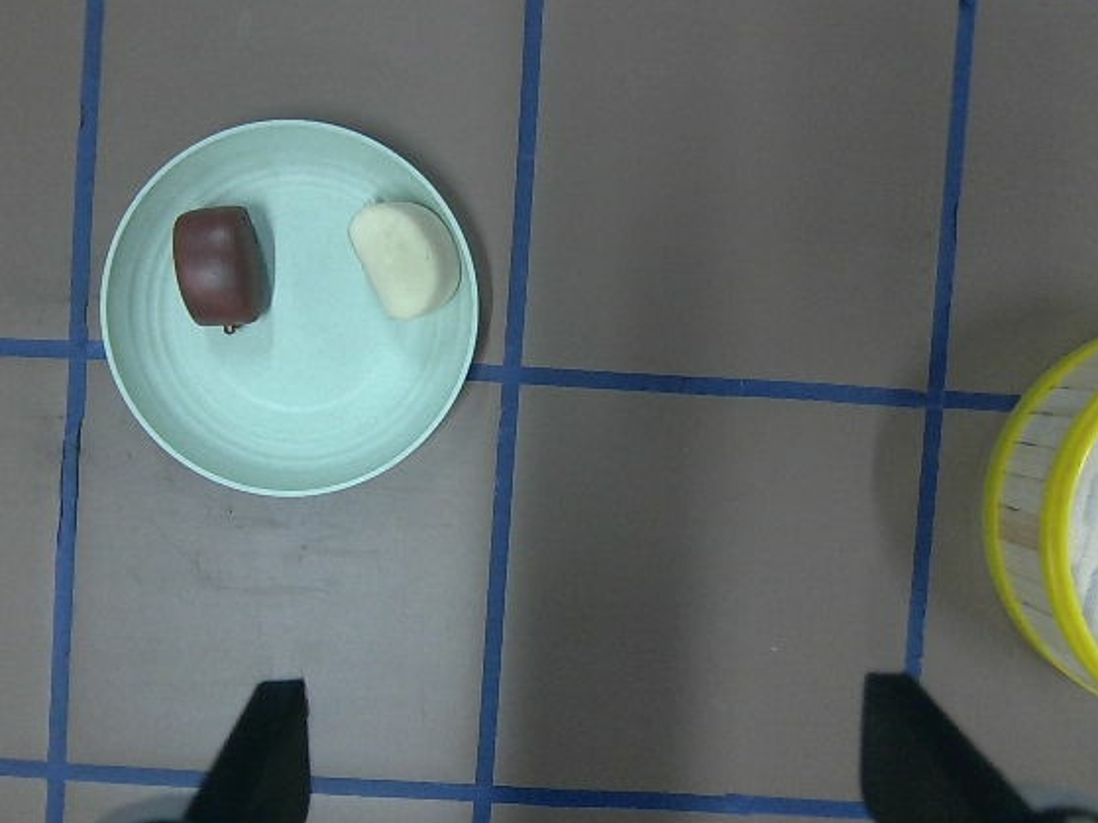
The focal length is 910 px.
[request] What's smaller in real life, the cream bun at [405, 260] or the plate at [289, 419]?
[reply] The cream bun.
[request] In the image, going from the cream bun at [405, 260] to the plate at [289, 419], is the direction up or down?
[reply] Down.
[request] If the cream bun at [405, 260] stays put, which way does the brown bun at [222, 264] go to reach it, right or left?
[reply] Right.
[request] Is the plate at [289, 419] down or up from the brown bun at [222, 264], going by the image?
[reply] Down.
[request] Determine whether the plate at [289, 419] must move left or right to become horizontally centred in the image.
[reply] Right.
[request] Would the brown bun at [222, 264] be narrow enough for fingers opened to 4 in? Return a boolean.
[reply] True
